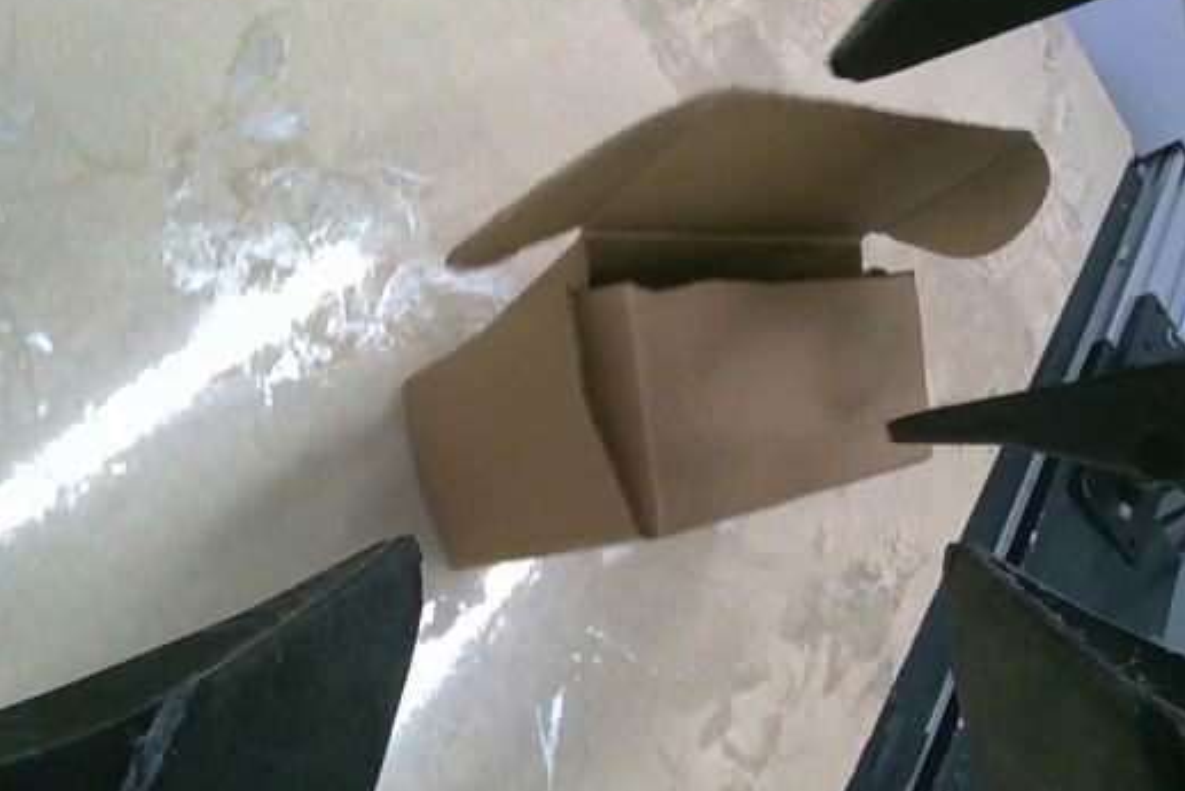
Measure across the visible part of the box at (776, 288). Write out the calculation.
True size ≈ 19.4 cm
Edge pixels: (406, 398), (1035, 212)
Size in pixels = √((1035 − 406)² + (398 − 212)²) = 656 px
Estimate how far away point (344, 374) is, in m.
0.264
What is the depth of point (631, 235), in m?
0.211
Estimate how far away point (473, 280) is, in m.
0.298
